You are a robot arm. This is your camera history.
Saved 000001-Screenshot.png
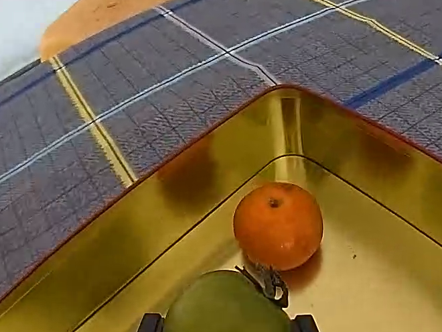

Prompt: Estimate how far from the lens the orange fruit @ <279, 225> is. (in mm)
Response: The depth is 163 millimeters.

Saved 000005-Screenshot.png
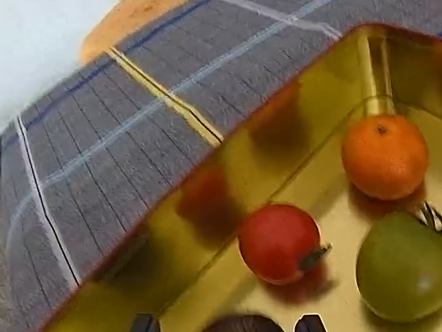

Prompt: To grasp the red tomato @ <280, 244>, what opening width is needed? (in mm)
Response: roughly 31 millimeters

